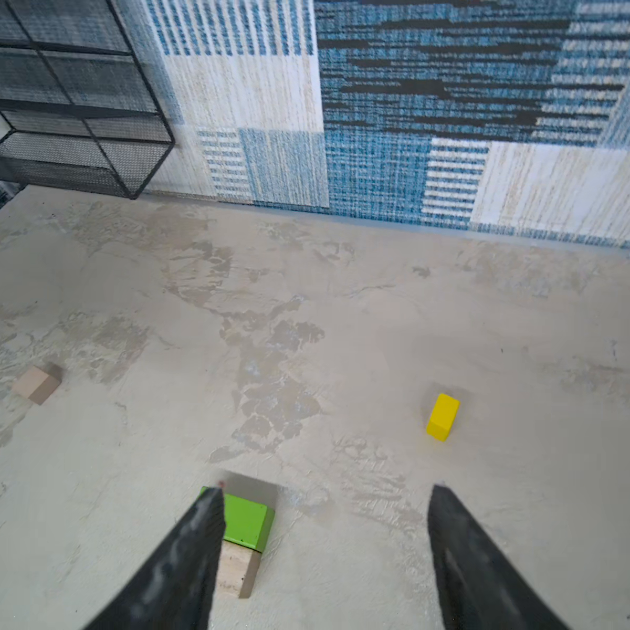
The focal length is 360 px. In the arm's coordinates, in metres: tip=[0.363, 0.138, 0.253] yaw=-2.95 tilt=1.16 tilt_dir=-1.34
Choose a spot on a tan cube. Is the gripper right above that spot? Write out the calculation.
Tan cube: pixel (37, 384)
Spot straight below the gripper: (352, 586)
Error right in the image ≈ -0.332 m
Error up in the image ≈ 0.170 m
Image right, in the arm's axes = (cos(yaw), sin(yaw)) = (cos(-2.95), sin(-2.95)) = (-0.982, -0.190)
Image up, in the arm's axes = (-sin(yaw), cos(yaw)) = (0.190, -0.982)
Move = error right × image right + error up × image up = -0.332 × (-0.982, -0.190) + 0.170 × (0.190, -0.982) = (0.358, -0.104) m
Goal = tip + move = (0.363, 0.138) + (0.358, -0.104) = (0.721, 0.034) m
Distance to move = √(0.358² + (-0.104)²) = 0.373 m
Lined up (within 0.02 m)? 0.373 ≥ 0.02, so no
